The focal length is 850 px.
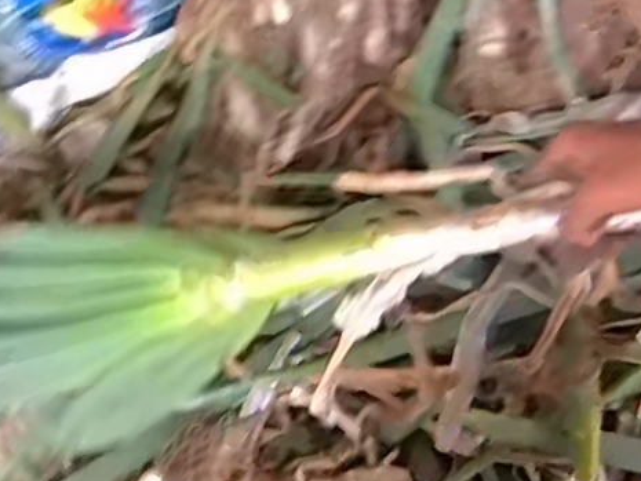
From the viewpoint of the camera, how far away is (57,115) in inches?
37.21

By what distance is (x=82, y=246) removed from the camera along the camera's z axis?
0.591m

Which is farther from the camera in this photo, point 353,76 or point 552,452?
point 353,76

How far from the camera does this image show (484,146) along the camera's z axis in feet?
2.785

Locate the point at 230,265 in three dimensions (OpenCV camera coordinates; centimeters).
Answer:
(-5.9, 1.6, 55.6)

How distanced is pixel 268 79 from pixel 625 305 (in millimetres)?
419

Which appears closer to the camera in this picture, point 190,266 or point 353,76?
point 190,266

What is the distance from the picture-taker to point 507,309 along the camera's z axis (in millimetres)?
756

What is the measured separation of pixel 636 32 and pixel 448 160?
21.3cm

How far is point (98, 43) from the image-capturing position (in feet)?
3.082

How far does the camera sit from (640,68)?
2.709ft

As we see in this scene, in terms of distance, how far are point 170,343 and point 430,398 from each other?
209 mm

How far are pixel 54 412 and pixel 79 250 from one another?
0.401ft

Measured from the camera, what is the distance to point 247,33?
93.0 centimetres

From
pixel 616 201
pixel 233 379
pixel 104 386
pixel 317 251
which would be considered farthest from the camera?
pixel 233 379

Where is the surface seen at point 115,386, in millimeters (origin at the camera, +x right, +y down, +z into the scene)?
(-145, 103, 595)

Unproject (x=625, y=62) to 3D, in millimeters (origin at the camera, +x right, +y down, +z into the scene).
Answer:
(298, -174, 829)

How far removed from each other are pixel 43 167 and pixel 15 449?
36.5cm

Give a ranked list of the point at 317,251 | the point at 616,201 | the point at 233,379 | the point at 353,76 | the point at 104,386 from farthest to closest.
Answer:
the point at 353,76 → the point at 233,379 → the point at 104,386 → the point at 317,251 → the point at 616,201

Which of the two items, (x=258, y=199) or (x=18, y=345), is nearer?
(x=18, y=345)

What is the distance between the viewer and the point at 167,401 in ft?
1.957

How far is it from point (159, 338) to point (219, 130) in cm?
35.1

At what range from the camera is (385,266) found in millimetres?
522
